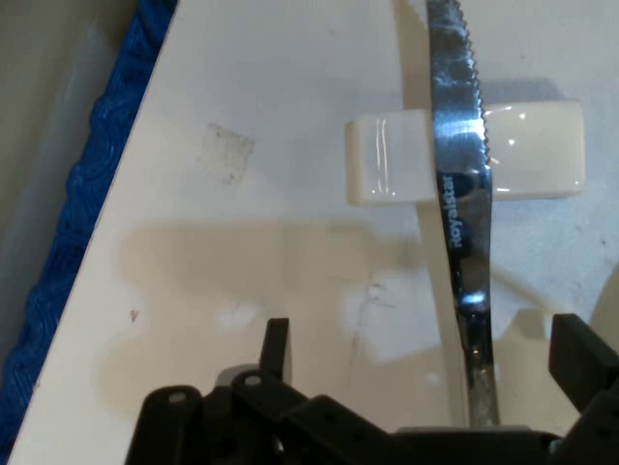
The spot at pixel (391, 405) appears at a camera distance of 21.1 cm.
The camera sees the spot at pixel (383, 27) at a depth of 21.7 cm.
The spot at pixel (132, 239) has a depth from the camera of 22.3 cm.
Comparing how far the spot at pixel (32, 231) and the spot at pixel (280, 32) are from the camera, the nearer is the spot at pixel (280, 32).
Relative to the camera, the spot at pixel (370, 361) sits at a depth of 21.2 cm.
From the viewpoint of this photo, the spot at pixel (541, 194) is 19.5 cm away.
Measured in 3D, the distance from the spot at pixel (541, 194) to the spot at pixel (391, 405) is 9.0 cm.
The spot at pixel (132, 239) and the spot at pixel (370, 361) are 10.0 cm apart.
